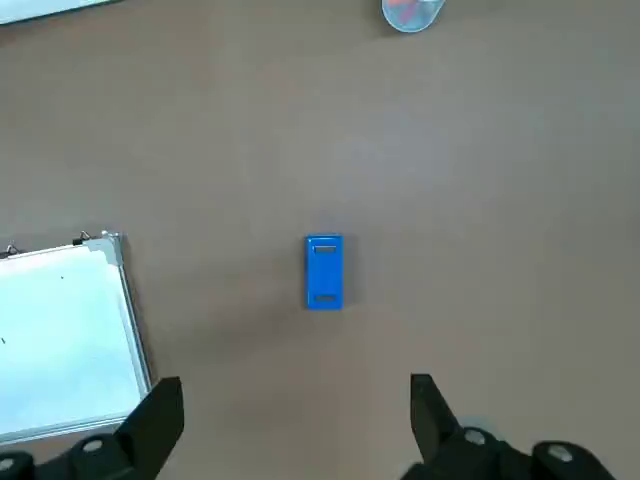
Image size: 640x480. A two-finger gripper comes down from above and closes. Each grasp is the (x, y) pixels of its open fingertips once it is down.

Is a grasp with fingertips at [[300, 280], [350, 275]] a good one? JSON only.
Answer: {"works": true}

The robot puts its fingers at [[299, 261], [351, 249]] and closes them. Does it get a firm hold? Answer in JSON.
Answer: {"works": true}

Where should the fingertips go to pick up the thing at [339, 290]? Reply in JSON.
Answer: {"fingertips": [[302, 271], [348, 270]]}

